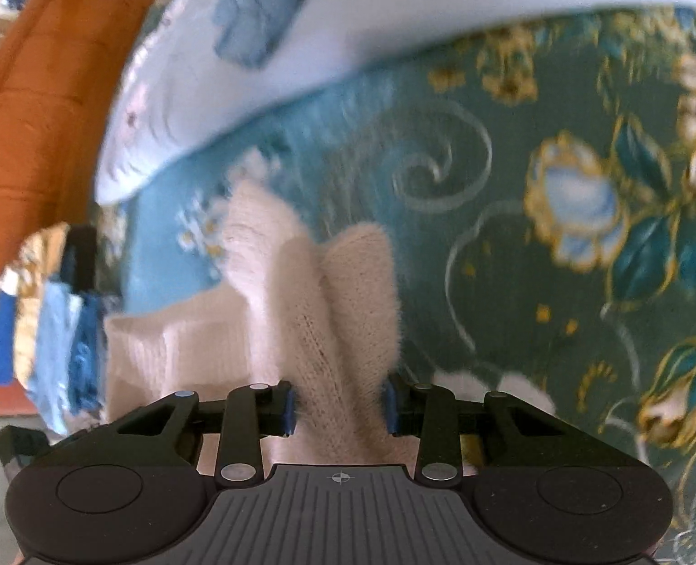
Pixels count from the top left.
depth of point 433,239
In cm, please. Roughly is fine. Just the number.
23
For this image, determine the depth of point 556,165. In cm, please. Roughly is fine. Just the number.
18
Looking at this photo, what's the depth of the teal floral bedspread at pixel 548,143 (cm)? Roughly is fine. Just the number. If something is missing from the image, reply "skip".
18
Which has the larger distance to the camera, point 425,124 or the floral cover at pixel 548,211? If something is missing from the image, reply "skip".
point 425,124
